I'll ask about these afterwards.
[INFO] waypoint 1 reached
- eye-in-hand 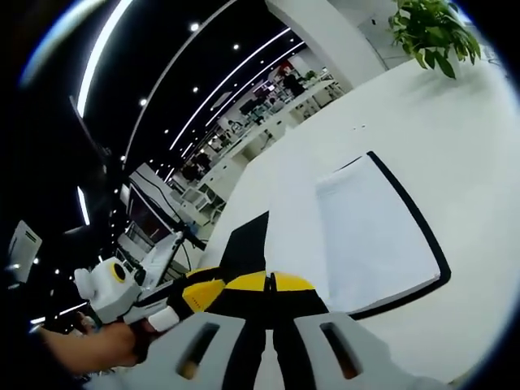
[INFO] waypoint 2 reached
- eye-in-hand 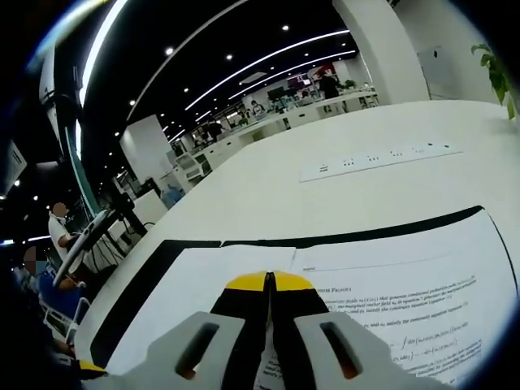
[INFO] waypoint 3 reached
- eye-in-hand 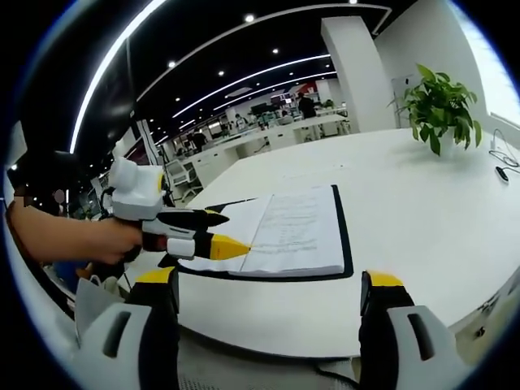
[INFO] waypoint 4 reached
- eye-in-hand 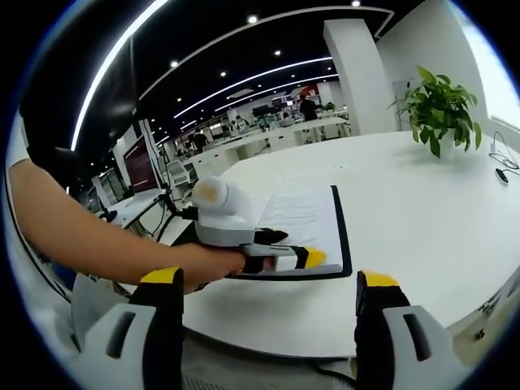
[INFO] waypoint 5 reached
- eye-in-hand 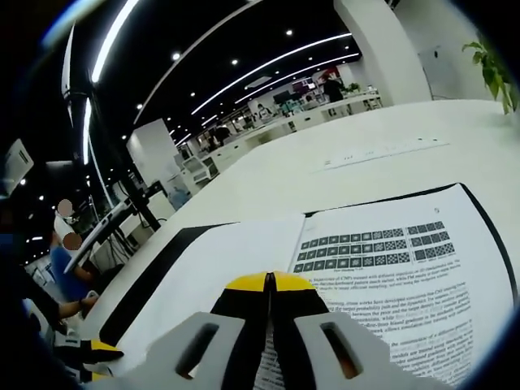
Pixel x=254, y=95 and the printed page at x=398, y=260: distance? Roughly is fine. 635 cm
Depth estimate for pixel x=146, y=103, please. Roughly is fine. 270 cm
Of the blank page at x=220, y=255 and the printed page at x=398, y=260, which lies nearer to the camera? The printed page
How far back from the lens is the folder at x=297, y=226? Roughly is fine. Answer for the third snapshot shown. 36 cm
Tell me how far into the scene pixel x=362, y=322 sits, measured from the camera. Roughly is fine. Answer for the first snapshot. 14 cm
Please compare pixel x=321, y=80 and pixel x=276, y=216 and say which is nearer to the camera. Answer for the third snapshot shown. Pixel x=276, y=216
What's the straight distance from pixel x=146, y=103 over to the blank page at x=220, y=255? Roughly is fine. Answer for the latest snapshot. 425 cm
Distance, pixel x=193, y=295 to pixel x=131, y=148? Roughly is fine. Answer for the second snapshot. 485 cm
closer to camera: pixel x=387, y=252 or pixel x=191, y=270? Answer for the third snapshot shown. Pixel x=387, y=252
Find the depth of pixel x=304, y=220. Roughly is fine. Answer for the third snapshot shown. 38 cm
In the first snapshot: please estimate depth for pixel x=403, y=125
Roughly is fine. 29 cm
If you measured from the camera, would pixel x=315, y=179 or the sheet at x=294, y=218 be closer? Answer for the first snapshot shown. The sheet at x=294, y=218
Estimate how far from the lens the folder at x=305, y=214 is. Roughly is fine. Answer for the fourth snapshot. 39 cm
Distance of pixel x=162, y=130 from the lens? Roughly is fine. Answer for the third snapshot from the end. 501 cm
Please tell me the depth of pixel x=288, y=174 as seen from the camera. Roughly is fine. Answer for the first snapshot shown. 58 cm
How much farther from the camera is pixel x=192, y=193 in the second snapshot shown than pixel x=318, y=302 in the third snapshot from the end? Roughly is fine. 33 cm
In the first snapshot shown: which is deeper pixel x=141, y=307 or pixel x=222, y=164 Pixel x=222, y=164
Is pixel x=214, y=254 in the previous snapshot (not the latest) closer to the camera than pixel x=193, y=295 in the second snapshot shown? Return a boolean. False
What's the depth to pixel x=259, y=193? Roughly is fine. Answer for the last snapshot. 33 cm
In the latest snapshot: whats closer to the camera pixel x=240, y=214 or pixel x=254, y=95 Pixel x=240, y=214
